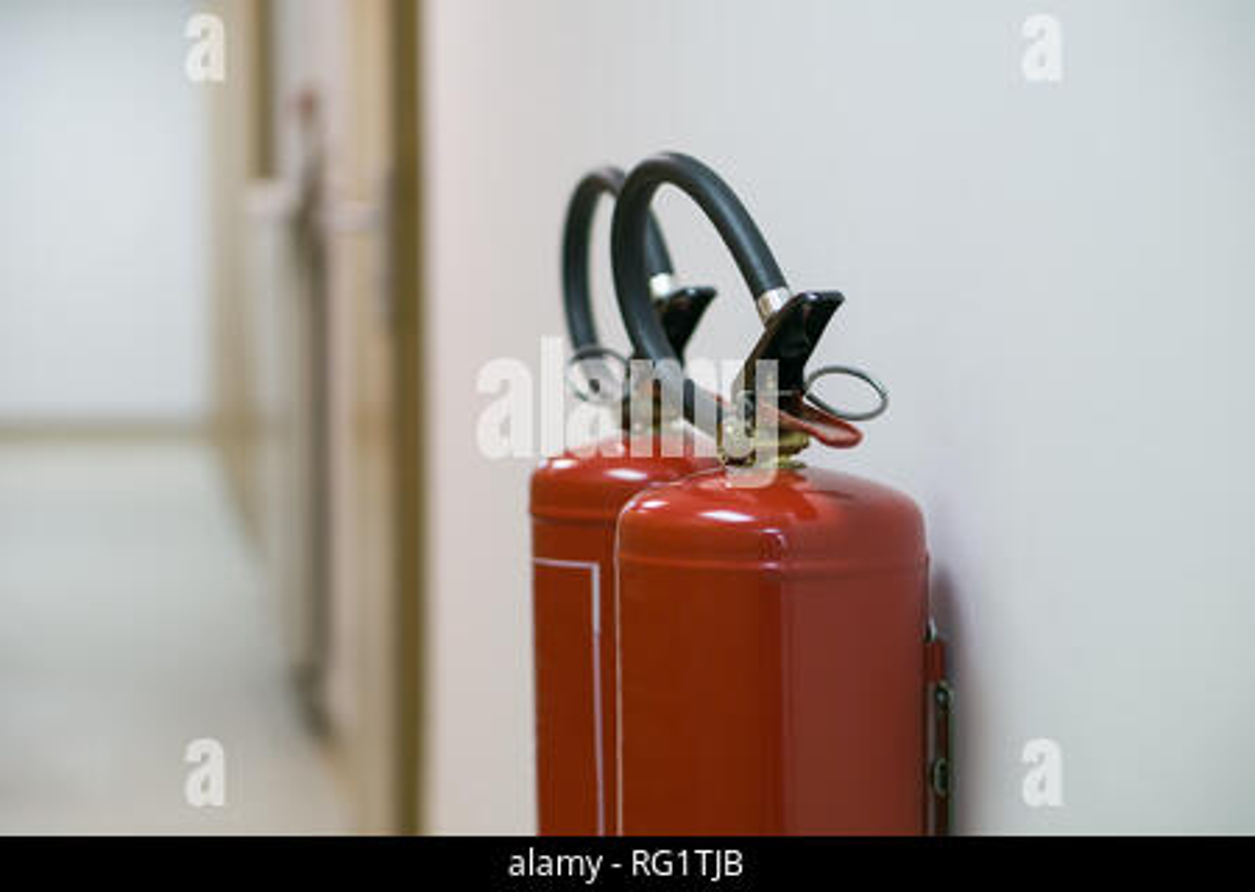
How wide is the fire extinguisher at (771, 589) from the gripper's point of view in inches?
6
